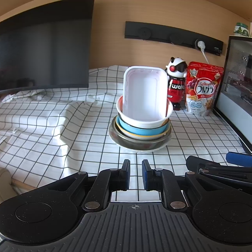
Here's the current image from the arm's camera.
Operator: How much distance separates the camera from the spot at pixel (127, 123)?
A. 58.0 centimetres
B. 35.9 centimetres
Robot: B. 35.9 centimetres
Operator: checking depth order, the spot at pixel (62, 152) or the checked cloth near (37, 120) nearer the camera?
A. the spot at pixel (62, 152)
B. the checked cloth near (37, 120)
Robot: A. the spot at pixel (62, 152)
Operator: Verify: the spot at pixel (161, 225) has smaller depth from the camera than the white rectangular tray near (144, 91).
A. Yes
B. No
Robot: A. Yes
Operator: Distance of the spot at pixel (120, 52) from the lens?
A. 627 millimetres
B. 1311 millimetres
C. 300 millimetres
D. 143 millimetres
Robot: A. 627 millimetres
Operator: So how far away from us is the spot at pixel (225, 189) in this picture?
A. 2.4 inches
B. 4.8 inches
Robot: A. 2.4 inches
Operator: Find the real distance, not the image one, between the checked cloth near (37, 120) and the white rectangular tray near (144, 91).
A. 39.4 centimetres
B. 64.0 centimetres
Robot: A. 39.4 centimetres
